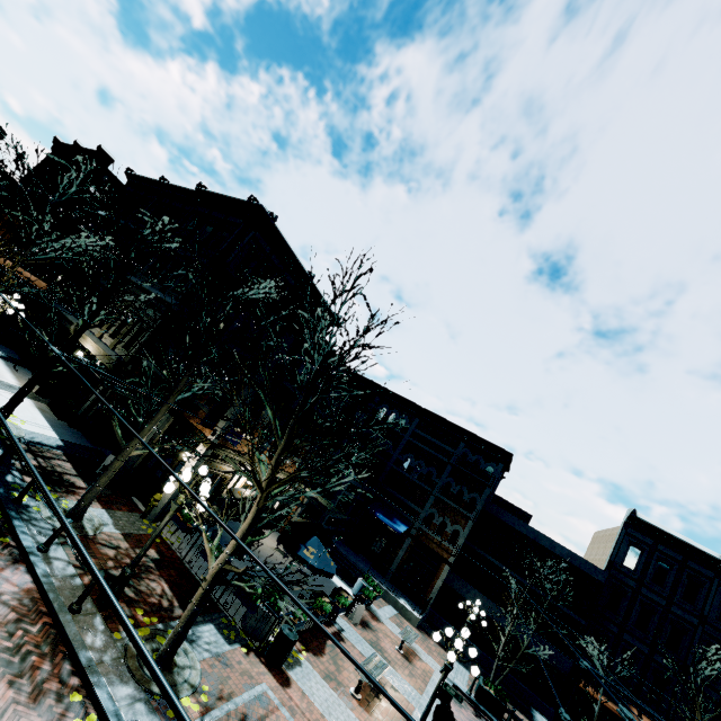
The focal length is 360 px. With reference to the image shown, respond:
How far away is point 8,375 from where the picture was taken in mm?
17719

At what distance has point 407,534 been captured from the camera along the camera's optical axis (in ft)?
84.4

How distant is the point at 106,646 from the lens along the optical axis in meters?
7.50

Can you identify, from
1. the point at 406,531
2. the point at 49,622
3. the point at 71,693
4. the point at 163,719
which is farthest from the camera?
the point at 406,531

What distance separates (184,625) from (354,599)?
35.2 feet

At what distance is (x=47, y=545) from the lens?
880 cm

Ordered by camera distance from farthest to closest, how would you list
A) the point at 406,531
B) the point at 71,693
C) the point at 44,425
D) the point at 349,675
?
the point at 406,531 → the point at 44,425 → the point at 349,675 → the point at 71,693

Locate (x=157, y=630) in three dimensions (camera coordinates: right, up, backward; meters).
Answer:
(-4.92, -6.53, -8.73)

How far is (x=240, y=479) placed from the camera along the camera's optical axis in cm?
1636

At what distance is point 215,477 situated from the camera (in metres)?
15.5

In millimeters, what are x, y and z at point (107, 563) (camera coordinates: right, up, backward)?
(-6917, -5561, -9859)

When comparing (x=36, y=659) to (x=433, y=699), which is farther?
(x=433, y=699)

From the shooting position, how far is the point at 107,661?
23.6ft

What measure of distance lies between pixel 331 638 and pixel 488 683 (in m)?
21.3

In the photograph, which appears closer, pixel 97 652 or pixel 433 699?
pixel 97 652

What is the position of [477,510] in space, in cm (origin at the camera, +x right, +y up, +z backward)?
(807, -1040, -2494)

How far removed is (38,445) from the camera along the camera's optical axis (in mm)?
13336

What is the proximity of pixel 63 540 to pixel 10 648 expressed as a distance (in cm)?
361

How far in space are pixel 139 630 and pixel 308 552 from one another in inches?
246

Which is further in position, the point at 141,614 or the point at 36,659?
the point at 141,614

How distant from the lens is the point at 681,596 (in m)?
22.5

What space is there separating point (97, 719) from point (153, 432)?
10.5 meters

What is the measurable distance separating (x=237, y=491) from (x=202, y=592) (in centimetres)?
768
